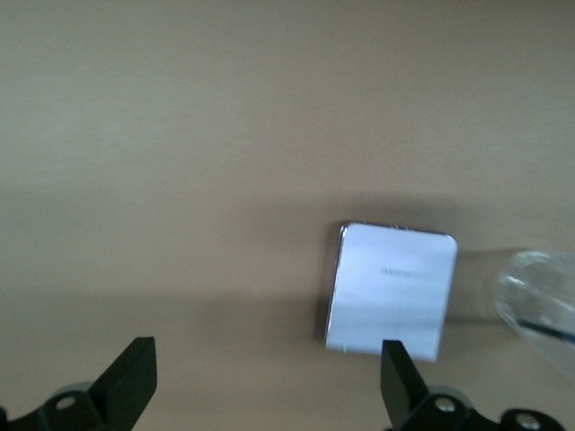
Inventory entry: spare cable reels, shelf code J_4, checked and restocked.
Operator: distance from camera to the point at (235,205) (centimetres)? Number only.
Robot: 26.0
Operator: As seen in the photo, which lies farther from the camera: the point at (76,410) or the point at (84,155)?
Robot: point at (84,155)
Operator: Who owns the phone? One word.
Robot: Unknown
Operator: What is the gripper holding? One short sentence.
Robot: The gripper isn't holding anything.
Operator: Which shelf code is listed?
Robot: J_4
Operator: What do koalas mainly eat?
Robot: Eucalyptus leaves
Operator: Give the depth of the phone seen at (393,287) relative to the camera. Answer in centimetres. Number only.
Robot: 25.2
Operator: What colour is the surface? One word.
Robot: Beige
